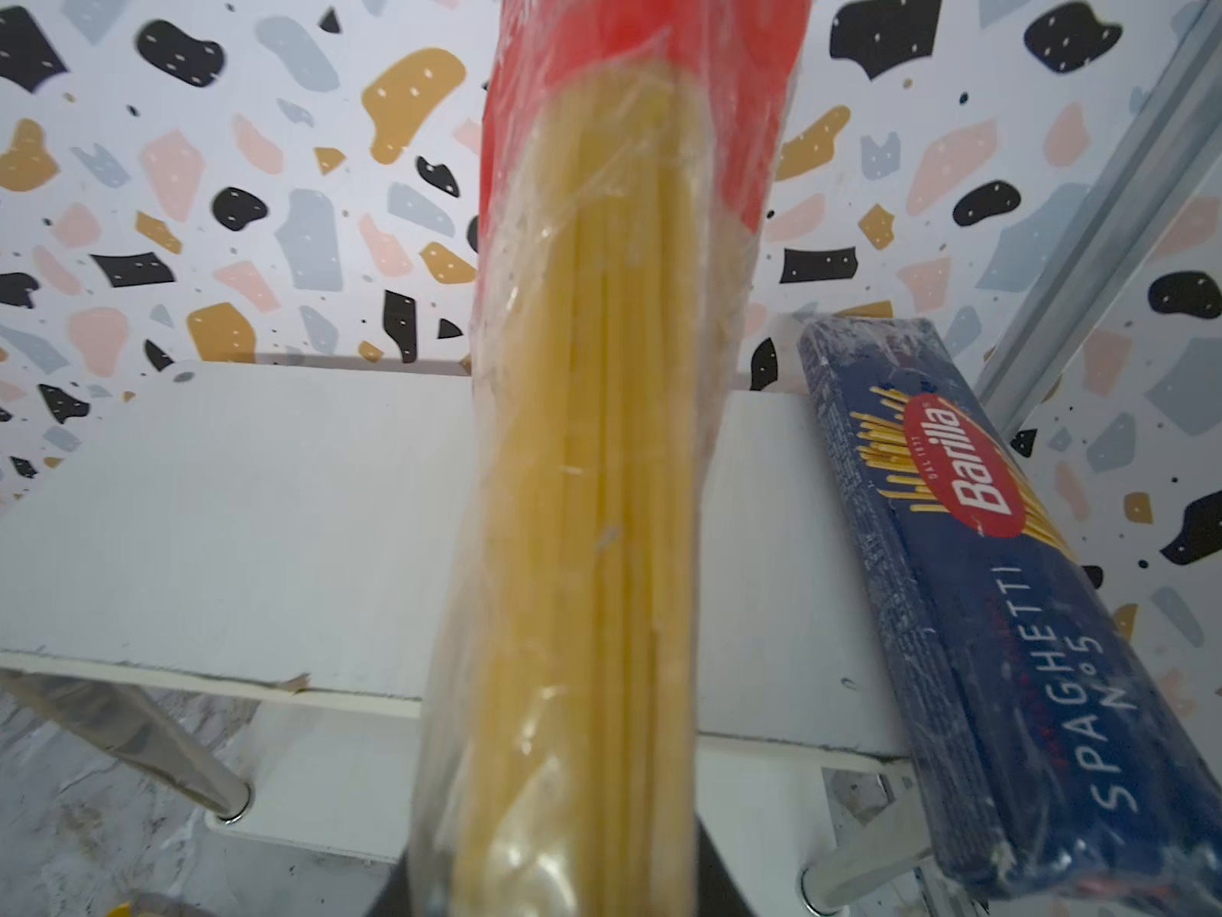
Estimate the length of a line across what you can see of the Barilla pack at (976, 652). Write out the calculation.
Physical size ≈ 7.1 cm
Edges: (898, 701), (1089, 582)
Size in pixels = √((1089 - 898)² + (701 - 582)²) = 225 px
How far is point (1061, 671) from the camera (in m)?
0.150
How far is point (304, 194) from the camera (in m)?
0.345
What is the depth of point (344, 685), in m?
0.198
